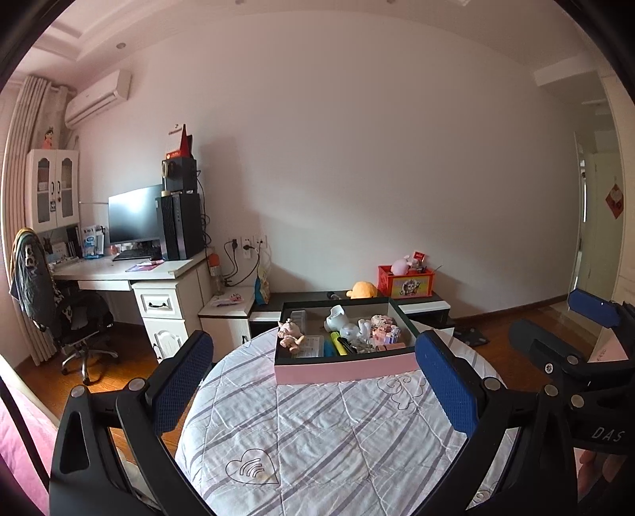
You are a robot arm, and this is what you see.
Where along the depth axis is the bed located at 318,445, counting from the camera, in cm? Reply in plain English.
The camera is separated from the bed located at 318,445 by 25.7 cm.

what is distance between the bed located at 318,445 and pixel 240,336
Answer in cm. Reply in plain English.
The straight-line distance between the bed located at 318,445 and pixel 240,336 is 108.4 cm.

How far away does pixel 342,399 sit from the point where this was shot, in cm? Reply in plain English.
From the viewpoint of this photo, pixel 342,399 is 34.4 cm away.

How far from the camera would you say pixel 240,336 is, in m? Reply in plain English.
The depth of pixel 240,336 is 1.251 m.

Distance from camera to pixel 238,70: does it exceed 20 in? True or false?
true

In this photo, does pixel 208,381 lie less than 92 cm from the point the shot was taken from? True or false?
true

